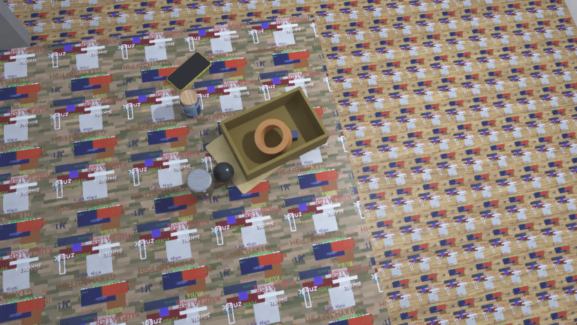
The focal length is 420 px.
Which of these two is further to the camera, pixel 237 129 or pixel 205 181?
pixel 237 129

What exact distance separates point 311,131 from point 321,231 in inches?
13.44

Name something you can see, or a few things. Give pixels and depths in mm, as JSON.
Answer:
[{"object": "can", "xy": [200, 184], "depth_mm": 1243}, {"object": "jar", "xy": [190, 103], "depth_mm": 1331}, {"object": "phone", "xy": [189, 71], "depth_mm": 1468}, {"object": "ball", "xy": [223, 172], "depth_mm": 1305}]

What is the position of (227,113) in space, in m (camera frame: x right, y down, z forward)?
(-0.209, -0.167, 1.440)

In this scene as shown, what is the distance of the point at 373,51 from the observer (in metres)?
2.526

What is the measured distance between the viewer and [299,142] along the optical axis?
1426mm

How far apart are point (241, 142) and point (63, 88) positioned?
634 mm

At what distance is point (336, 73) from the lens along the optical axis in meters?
2.456

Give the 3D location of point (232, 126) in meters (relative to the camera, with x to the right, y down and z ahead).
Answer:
(-0.188, -0.122, 1.399)

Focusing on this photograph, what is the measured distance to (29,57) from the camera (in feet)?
4.734

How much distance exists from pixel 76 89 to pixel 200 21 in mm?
1236

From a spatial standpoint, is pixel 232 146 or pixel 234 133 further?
pixel 234 133

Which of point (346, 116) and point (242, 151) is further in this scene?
point (346, 116)

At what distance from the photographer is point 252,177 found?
1.352m

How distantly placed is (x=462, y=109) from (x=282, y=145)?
1.540 metres

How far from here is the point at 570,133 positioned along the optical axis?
246.4 centimetres

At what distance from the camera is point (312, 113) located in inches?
54.73

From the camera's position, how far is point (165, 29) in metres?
2.452
